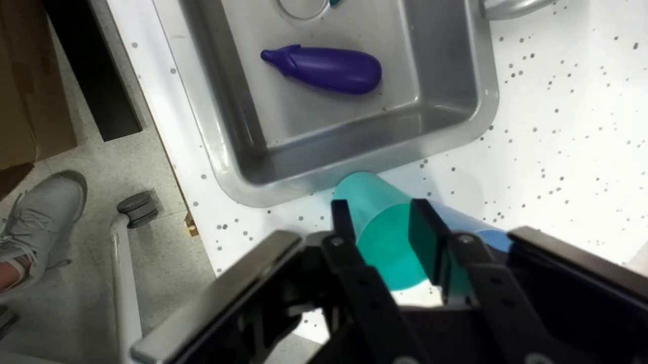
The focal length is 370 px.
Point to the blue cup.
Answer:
(458, 217)

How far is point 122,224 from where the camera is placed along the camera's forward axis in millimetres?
708

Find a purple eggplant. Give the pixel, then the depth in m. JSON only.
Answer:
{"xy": [329, 71], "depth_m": 0.252}

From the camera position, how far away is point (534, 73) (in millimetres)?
237

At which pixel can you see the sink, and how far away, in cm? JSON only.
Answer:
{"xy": [314, 187], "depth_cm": 22.2}

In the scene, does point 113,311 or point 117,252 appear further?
point 113,311

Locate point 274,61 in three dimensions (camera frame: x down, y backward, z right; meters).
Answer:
(-0.082, -0.254, -0.033)

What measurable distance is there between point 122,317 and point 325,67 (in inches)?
23.20

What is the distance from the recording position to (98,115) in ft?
2.26

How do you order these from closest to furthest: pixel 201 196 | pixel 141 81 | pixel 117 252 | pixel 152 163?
pixel 141 81 → pixel 201 196 → pixel 117 252 → pixel 152 163

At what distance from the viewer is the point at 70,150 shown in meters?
0.72

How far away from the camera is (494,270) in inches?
3.76

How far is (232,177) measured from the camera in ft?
0.70

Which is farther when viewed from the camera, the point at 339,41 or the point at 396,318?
the point at 339,41

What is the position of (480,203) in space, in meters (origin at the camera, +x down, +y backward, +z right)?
(0.015, -0.253, 0.107)

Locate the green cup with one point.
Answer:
(390, 253)

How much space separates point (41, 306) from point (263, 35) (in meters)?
0.84

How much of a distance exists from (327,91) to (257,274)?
19.8 cm

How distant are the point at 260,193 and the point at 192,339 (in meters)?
0.14

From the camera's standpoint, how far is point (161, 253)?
800mm

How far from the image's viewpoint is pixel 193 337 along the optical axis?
7.9 centimetres
